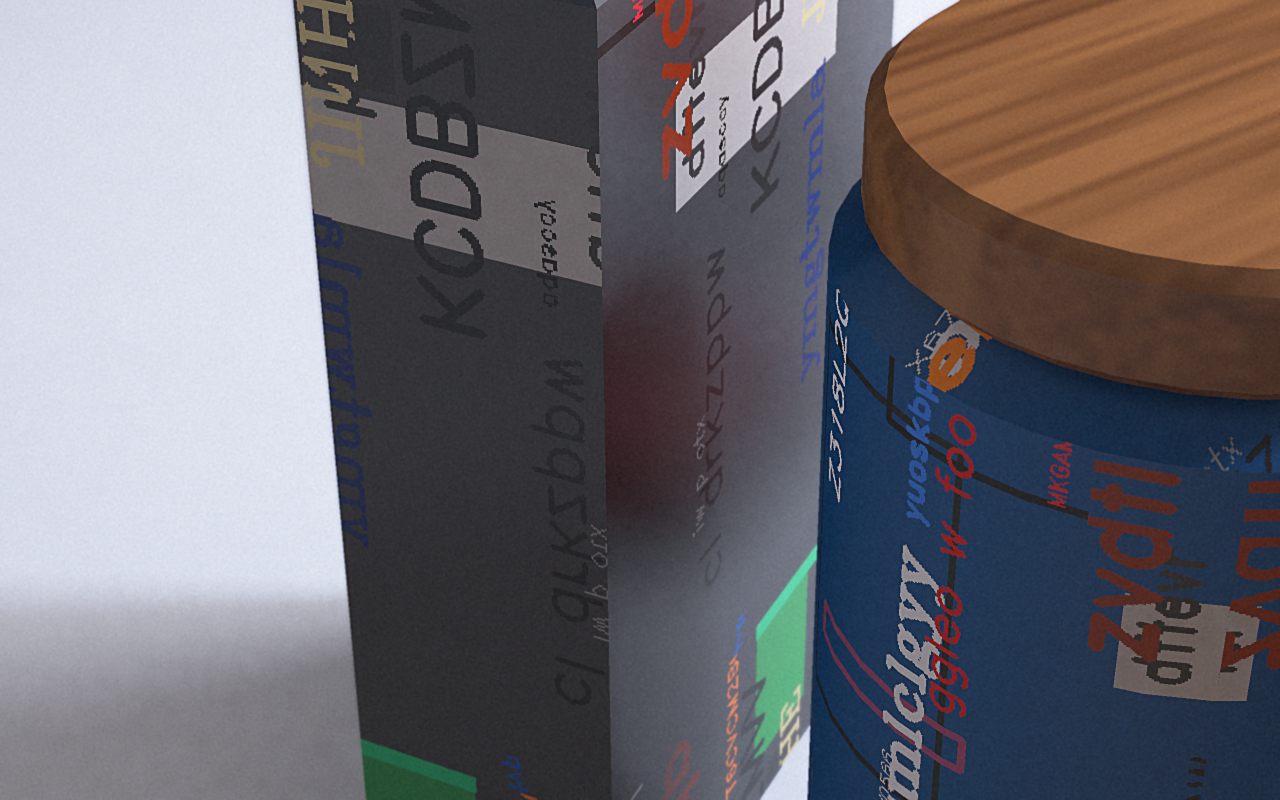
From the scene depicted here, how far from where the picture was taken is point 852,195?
28.8 centimetres

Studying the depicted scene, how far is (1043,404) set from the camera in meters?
0.249

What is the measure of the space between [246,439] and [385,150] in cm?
19.8

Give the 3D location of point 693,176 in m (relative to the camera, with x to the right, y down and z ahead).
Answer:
(0.007, -0.028, 0.306)

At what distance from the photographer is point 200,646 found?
1.407 feet

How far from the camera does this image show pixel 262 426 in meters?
0.486

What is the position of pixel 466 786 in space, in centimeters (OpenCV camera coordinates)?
(-2.4, 5.4, 34.5)

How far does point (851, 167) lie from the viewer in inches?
14.16

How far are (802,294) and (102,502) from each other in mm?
171

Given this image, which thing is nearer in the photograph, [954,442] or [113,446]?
[954,442]

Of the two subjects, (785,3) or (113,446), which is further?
(113,446)

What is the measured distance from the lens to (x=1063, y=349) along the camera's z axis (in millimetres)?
246

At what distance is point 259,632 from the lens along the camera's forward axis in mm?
432

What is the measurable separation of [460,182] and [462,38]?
0.062 ft

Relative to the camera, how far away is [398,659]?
13.32 inches

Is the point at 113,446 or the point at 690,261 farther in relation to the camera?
the point at 113,446

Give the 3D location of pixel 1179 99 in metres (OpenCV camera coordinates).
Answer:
(0.058, -0.032, 0.267)

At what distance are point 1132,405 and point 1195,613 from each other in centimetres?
2.4

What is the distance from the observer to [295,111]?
0.602m

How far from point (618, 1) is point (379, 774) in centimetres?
13.0

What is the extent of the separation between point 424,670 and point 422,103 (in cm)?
8.7

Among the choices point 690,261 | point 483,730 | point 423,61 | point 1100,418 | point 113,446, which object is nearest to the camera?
point 1100,418

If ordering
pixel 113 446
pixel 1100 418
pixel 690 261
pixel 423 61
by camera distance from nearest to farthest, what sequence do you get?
pixel 1100 418 → pixel 423 61 → pixel 690 261 → pixel 113 446
